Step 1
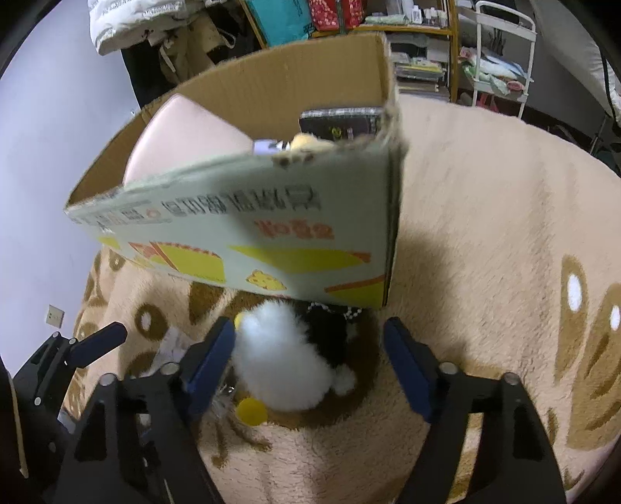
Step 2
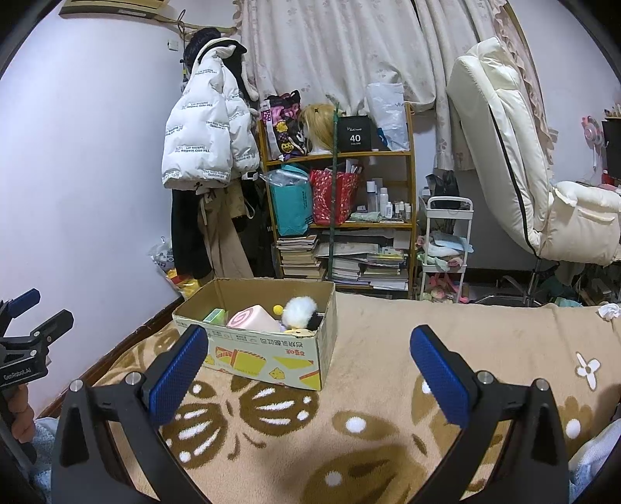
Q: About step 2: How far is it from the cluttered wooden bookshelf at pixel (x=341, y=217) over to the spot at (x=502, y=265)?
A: I'd say 106.3 cm.
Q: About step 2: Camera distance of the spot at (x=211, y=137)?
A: Somewhere near 79.0 cm.
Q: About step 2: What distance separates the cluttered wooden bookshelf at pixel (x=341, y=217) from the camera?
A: 108.2 cm from the camera.
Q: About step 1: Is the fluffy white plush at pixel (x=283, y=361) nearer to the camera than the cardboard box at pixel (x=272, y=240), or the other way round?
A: The cardboard box is nearer.
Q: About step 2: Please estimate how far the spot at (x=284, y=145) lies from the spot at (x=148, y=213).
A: The distance is about 79.4 cm.
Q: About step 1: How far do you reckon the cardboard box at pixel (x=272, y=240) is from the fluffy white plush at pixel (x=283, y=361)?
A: I get 6.0 cm.
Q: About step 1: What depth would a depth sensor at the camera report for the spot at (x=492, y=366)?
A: I'd say 10.1 cm.
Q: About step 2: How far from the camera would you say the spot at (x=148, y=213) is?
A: That's 105.7 cm.
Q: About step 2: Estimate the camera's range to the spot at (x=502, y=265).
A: The depth is 112.0 cm.
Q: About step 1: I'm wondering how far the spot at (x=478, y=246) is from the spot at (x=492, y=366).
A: About 8.1 cm, straight-line.
